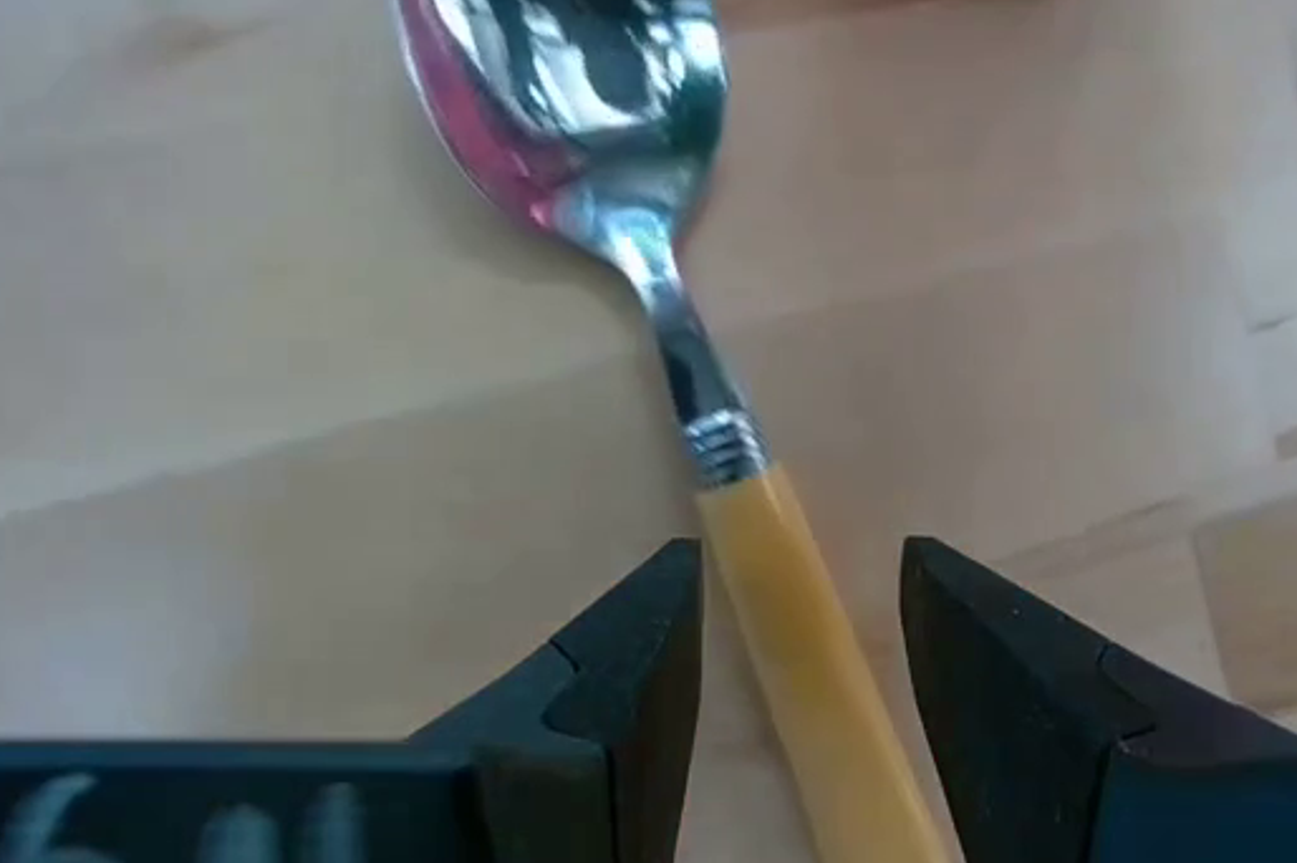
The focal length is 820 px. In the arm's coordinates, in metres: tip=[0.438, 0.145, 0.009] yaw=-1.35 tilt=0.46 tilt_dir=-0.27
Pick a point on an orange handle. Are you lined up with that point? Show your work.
Orange handle: pixel (874, 831)
Spot straight below the gripper: (793, 570)
Gap right in the image ≈ 0.013 m
Gap up in the image ≈ -0.040 m
Image right, in the arm's axes = (cos(yaw), sin(yaw)) = (cos(-1.35), sin(-1.35)) = (0.219, -0.976)
Image up, in the arm's axes = (-sin(yaw), cos(yaw)) = (0.976, 0.219)
Move = gap right × image right + gap up × image up = 0.013 × (0.219, -0.976) + (-0.040) × (0.976, 0.219) = (-0.036, -0.021) m
Goal = tip + move = (0.438, 0.145) + (-0.036, -0.021) = (0.402, 0.124) m
Distance to move = √((-0.036)² + (-0.021)²) = 0.042 m
Lined up (within 0.02 m)? 0.042 ≥ 0.02, so no
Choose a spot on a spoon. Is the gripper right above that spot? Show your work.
Spoon: pixel (566, 71)
Spot straight below the gripper: (793, 570)
Gap right in the image ≈ -0.033 m
Gap up in the image ≈ 0.067 m
Image right, in the arm's axes = (cos(yaw), sin(yaw)) = (cos(-1.35), sin(-1.35)) = (0.219, -0.976)
Image up, in the arm's axes = (-sin(yaw), cos(yaw)) = (0.976, 0.219)
Move = gap right × image right + gap up × image up = -0.033 × (0.219, -0.976) + 0.067 × (0.976, 0.219) = (0.058, 0.047) m
Goal = tip + move = (0.438, 0.145) + (0.058, 0.047) = (0.496, 0.192) m
Distance to move = √(0.058² + 0.047²) = 0.075 m
Lined up (within 0.02 m)? 0.075 ≥ 0.02, so no
